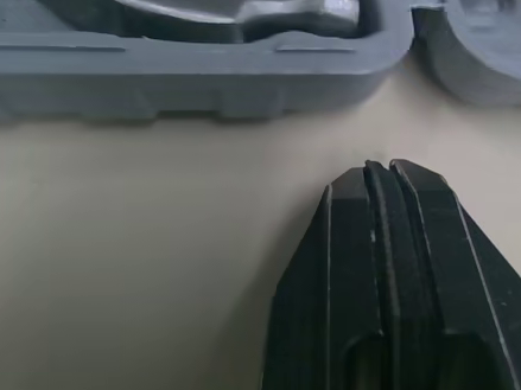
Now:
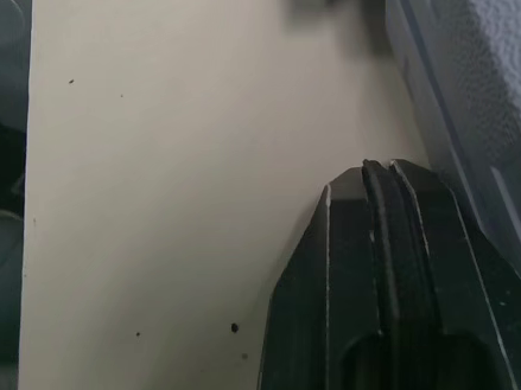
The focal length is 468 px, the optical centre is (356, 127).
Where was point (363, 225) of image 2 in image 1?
on the gripper
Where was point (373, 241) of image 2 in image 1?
on the gripper
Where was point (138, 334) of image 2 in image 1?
out of view
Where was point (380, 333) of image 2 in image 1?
on the gripper
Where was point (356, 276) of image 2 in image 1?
on the gripper
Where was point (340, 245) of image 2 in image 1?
on the gripper
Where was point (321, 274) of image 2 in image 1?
on the gripper
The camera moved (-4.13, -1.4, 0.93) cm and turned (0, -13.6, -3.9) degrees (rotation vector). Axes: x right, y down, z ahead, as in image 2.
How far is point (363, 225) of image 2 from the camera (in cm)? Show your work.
Match in image 1: it moves with the camera, so can't triangulate
Depth by eye ≈ 6.7 cm
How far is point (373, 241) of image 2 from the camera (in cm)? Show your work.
Match in image 1: it moves with the camera, so can't triangulate
Depth by eye ≈ 6.5 cm
